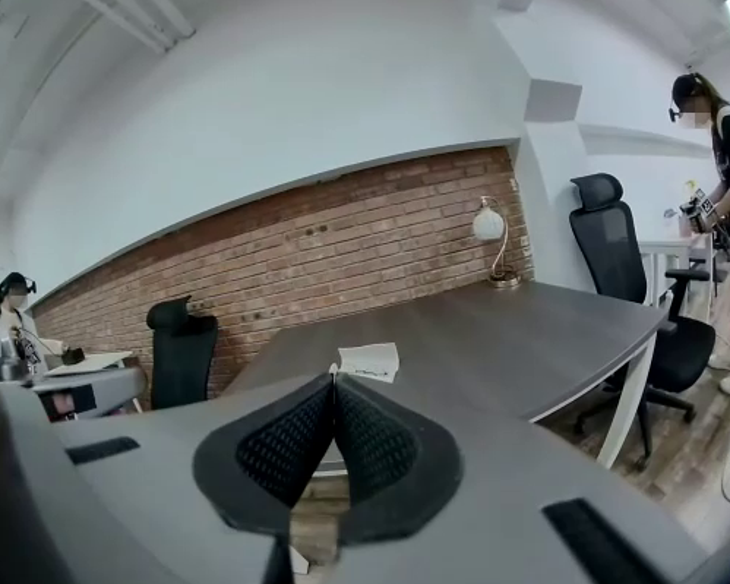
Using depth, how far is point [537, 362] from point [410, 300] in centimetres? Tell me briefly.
Looks like 69.5 centimeters.

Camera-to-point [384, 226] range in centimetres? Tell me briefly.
Around 102.7 centimeters.

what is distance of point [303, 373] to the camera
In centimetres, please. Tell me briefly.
59.6 centimeters, roughly.

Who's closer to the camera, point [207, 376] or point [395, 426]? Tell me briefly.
Point [395, 426], it seems.

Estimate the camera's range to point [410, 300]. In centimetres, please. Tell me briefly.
107.8 centimeters or so.

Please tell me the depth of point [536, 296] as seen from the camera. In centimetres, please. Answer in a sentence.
I'd estimate 72.5 centimeters.

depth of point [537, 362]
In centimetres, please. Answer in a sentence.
I'd say 40.7 centimeters.

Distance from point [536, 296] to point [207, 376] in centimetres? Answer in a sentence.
They're about 141.5 centimeters apart.

